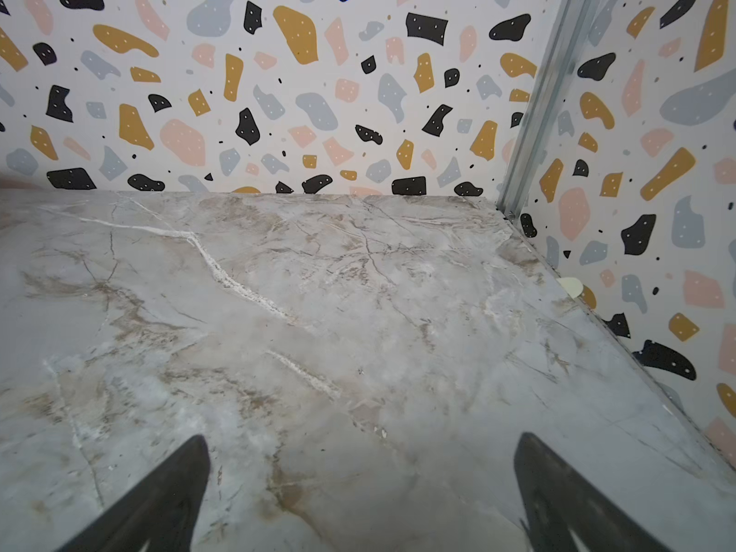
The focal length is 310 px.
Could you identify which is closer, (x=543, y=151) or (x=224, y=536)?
(x=224, y=536)

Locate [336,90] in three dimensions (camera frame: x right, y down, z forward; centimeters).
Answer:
(-4.3, -23.1, 41.0)

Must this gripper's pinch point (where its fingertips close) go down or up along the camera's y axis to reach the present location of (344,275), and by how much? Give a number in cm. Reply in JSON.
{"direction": "up", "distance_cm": 5.0}

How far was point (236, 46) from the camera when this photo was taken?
373mm

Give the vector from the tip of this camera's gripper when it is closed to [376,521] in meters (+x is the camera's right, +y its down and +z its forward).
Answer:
(0.007, 0.072, 0.070)

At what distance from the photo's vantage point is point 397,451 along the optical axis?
0.19m

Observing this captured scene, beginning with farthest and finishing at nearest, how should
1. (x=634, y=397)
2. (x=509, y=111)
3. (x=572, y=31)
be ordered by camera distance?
(x=509, y=111) → (x=572, y=31) → (x=634, y=397)

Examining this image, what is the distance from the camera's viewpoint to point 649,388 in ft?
0.79

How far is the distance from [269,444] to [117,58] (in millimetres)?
453

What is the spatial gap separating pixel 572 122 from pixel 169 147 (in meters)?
0.54

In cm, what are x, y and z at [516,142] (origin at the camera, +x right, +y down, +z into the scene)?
(22.4, -18.9, 47.0)

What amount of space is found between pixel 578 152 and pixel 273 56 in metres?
0.40

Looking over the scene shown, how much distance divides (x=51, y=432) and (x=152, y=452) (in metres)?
0.07

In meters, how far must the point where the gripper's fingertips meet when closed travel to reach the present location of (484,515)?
0.12

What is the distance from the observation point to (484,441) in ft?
0.66

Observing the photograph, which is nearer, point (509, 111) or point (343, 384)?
point (343, 384)

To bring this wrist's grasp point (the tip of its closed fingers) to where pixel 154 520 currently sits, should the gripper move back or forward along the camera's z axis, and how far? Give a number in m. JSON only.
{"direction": "back", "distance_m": 0.025}

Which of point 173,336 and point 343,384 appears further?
point 173,336

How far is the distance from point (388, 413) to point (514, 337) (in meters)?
0.13

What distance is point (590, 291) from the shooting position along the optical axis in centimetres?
37.8

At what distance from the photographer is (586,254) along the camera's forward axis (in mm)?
386

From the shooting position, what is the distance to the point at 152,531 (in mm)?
70

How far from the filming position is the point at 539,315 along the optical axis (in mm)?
294

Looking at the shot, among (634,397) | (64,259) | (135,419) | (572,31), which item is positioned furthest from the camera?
(572,31)

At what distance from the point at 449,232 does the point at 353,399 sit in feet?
0.83

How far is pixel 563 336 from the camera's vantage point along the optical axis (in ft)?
0.90

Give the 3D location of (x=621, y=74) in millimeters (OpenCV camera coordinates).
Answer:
(275, -205, 339)
